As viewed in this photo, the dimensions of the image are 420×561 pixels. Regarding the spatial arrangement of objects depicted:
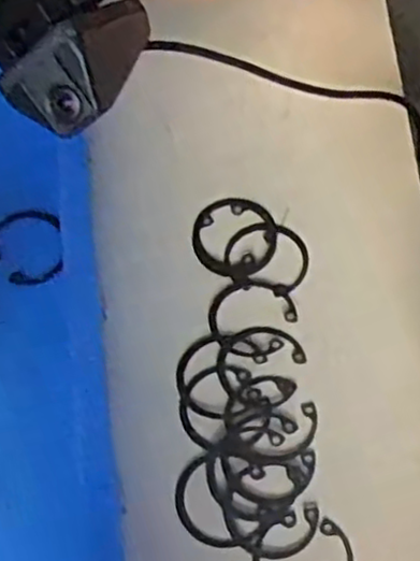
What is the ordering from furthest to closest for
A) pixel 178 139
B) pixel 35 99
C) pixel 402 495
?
1. pixel 178 139
2. pixel 402 495
3. pixel 35 99

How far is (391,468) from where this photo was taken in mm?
284

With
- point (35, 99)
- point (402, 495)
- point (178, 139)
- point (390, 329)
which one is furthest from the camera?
point (178, 139)

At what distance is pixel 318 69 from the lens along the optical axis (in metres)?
0.38

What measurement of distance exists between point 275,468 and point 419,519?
0.06 meters

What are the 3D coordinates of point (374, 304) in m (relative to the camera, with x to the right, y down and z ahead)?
(0.069, 0.010, 0.320)

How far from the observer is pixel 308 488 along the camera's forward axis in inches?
11.06

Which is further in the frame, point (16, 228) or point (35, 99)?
point (16, 228)

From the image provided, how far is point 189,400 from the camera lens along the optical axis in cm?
30.0

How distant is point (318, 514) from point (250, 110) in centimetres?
19.1

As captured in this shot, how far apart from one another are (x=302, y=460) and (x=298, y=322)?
5.9cm

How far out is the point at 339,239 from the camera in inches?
13.22

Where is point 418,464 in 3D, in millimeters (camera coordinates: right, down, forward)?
(79, 70, 283)

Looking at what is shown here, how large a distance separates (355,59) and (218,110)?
0.07m

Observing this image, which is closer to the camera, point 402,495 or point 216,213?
point 402,495

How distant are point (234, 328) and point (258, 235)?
0.149 ft

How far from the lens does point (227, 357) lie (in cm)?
30.8

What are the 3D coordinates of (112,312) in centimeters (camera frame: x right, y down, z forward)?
(-4.1, 1.3, 31.7)

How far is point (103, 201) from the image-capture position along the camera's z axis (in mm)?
340

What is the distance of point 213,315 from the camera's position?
0.32 m

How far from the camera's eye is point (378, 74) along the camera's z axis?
382mm
